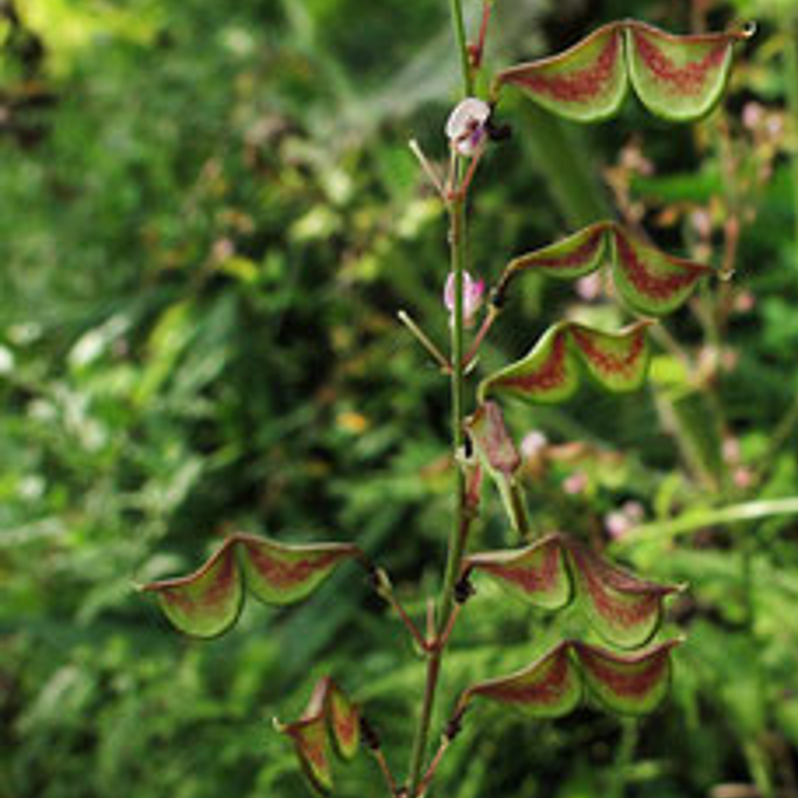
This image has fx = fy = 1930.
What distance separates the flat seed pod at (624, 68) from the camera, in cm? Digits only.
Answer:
12.4
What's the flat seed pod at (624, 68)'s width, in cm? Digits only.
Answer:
0.6
